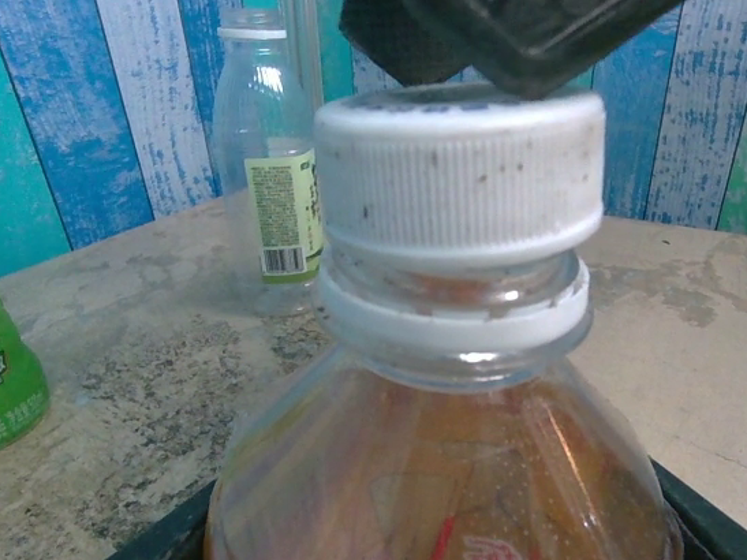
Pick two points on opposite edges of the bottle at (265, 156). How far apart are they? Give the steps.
True size: about 19.7 cm
Opposite edges: (252, 9), (279, 313)
Size in the image = sqrt((279 - 252)^2 + (313 - 9)^2) = 305 px
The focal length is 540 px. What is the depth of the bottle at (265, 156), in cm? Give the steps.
Distance from the camera = focal length * true size / size in the image = 540 * 19.7 / 305 = 34.9 cm
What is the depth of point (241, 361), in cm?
34.0
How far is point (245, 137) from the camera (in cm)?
32.6
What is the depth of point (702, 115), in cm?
57.4
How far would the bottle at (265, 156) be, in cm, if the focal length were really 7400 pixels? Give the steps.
Distance from the camera = focal length * true size / size in the image = 7400 * 19.7 / 305 = 478.0 cm
